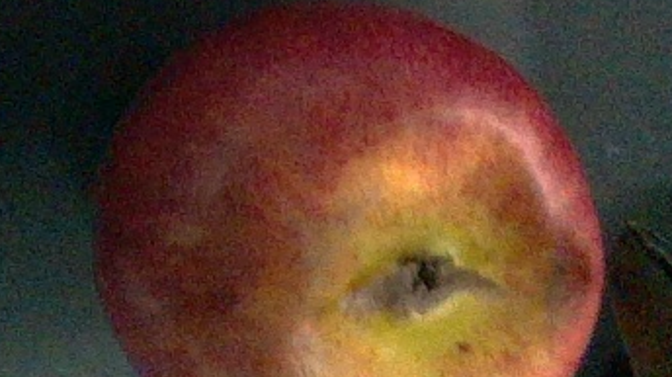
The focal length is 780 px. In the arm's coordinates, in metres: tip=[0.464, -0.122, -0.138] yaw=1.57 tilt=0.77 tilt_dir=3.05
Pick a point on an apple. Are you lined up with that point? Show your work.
Apple: pixel (348, 245)
Going straight down, the gripper lands at: (286, 248)
Offset right in the image ≈ 0.005 m
Offset up in the image ≈ 0.000 m
Image right, in the arm's axes = (cos(yaw), sin(yaw)) = (cos(1.57), sin(1.57)) = (0.001, 1.000)
Image up, in the arm's axes = (-sin(yaw), cos(yaw)) = (-1.000, 0.001)
Move = offset right · image right + offset up · image up = 0.005 · (0.001, 1.000) + 0.000 · (-1.000, 0.001) = (0.000, 0.005) m
New position = tip + move = (0.464, -0.122) + (0.000, 0.005) = (0.464, -0.117) m
Distance to move = √(0.000² + 0.005²) = 0.005 m
Lined up (within 0.02 m)? 0.005 < 0.02, so yes
